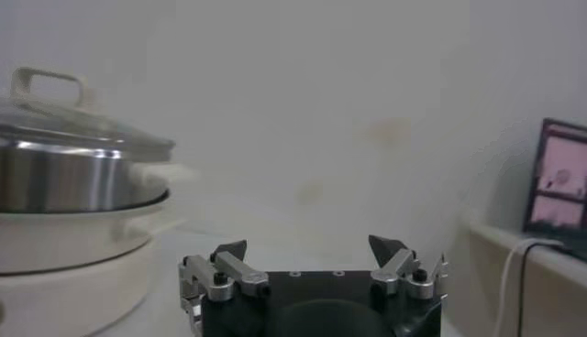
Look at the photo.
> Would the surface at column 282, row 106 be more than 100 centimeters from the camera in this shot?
no
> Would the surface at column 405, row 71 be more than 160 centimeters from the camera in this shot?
no
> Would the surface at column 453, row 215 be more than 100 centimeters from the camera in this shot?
no
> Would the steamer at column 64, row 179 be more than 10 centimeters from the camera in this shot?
yes
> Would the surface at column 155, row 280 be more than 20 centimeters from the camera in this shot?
yes
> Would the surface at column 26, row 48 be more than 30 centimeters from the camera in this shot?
yes
